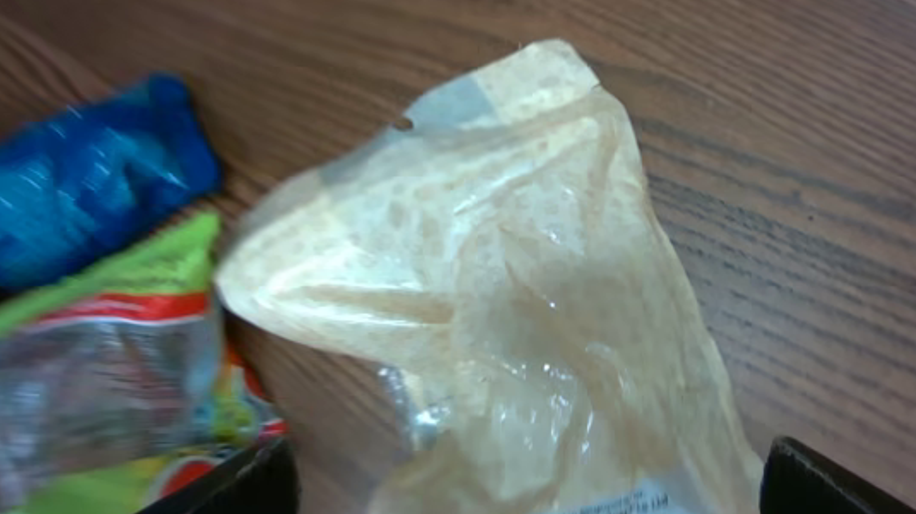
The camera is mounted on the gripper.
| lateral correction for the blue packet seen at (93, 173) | Left |
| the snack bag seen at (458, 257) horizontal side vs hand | Left |
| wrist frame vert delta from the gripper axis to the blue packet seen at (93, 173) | Up 17 mm |
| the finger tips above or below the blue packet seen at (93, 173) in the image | Below |
